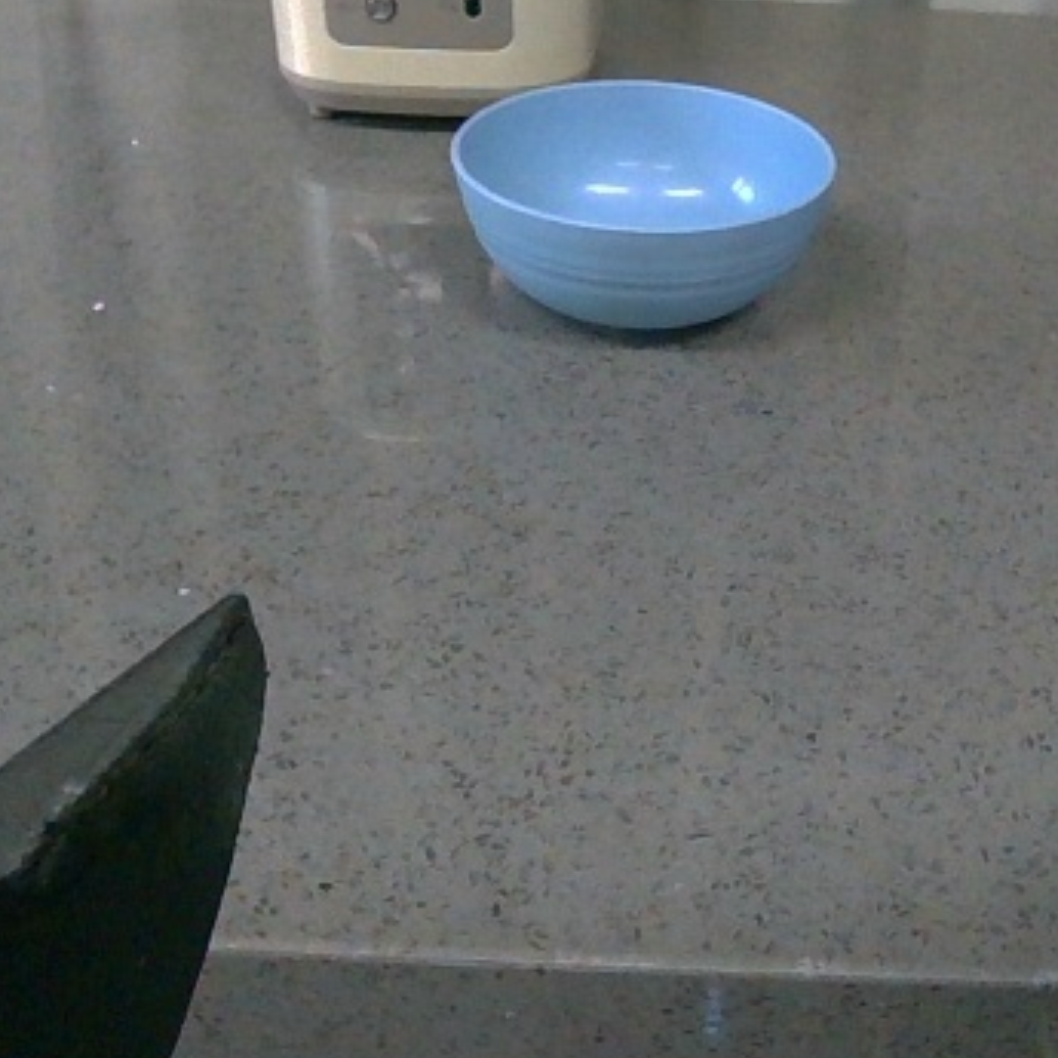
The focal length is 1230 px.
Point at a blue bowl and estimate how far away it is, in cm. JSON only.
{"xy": [630, 200], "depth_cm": 48.9}
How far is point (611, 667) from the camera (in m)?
0.296
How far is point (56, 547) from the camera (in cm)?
32.7
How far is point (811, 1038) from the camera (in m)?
0.239
